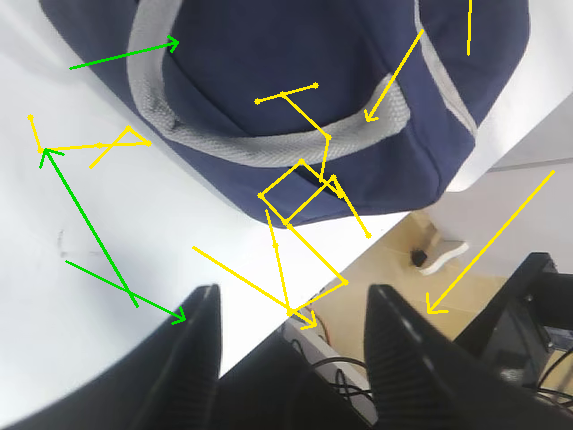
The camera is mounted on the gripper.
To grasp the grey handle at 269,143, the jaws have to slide left.
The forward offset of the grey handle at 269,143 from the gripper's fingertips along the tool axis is 0.087 metres.
